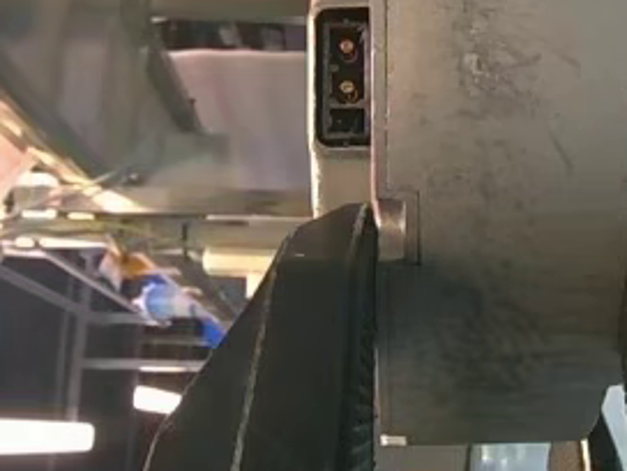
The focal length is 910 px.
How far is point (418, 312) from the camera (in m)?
0.094
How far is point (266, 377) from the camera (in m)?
0.069
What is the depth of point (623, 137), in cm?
9.0
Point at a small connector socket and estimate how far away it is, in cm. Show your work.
Pixel: (344, 68)
Endpoints: (342, 8), (342, 148)
Apparent size = 148 - 8 = 140 px
Physical size ~ 1.7 cm
Distance = focal length * physical size / apparent size = 910 * 1.7 / 140 = 11.1 cm
